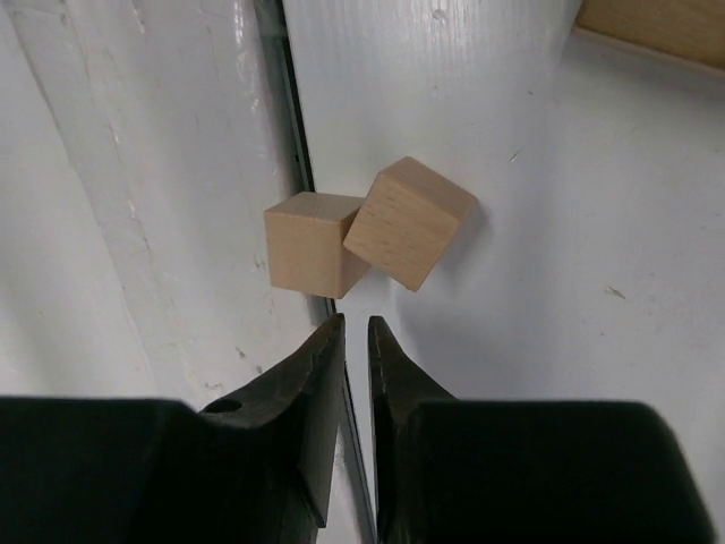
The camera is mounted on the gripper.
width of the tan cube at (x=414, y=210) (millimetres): 29
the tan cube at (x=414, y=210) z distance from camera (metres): 0.14
